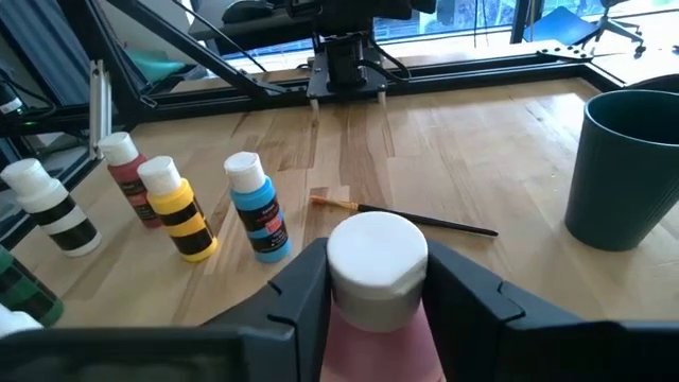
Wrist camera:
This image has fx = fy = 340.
Is it more than 94 centimeters from the camera to point (64, 30)? Yep
Can you measure point (64, 30) to point (506, 163)? [cm] 299.9
Work out how far point (603, 158) is from point (403, 32). [cm] 341.4
Point (434, 319) to point (428, 245), how far? [cm] 1.9
